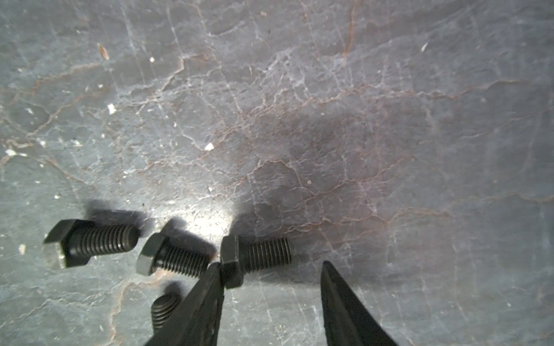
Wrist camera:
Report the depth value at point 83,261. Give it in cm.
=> ~10.0 cm
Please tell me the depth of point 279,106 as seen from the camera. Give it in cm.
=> ~9.4 cm
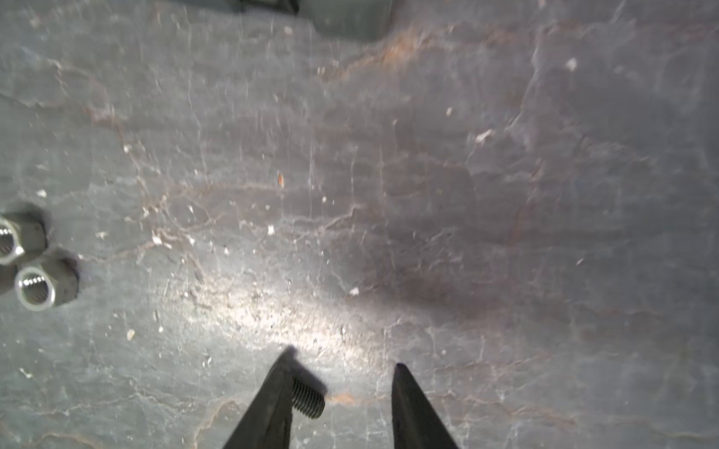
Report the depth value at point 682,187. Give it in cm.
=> ~14.0 cm
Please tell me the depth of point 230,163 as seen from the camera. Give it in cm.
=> ~14.5 cm
